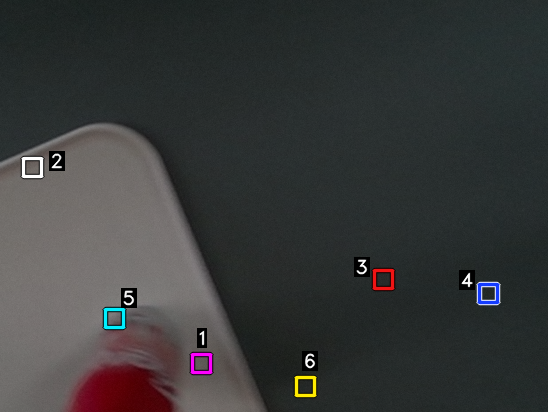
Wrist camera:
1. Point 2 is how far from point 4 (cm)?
27.9
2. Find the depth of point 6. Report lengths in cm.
41.5
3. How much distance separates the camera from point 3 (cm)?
41.6
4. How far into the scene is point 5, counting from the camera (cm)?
39.5
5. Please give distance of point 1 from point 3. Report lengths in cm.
11.9
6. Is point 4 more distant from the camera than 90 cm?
nope
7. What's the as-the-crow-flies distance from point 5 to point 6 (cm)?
12.3
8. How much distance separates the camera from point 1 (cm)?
40.4
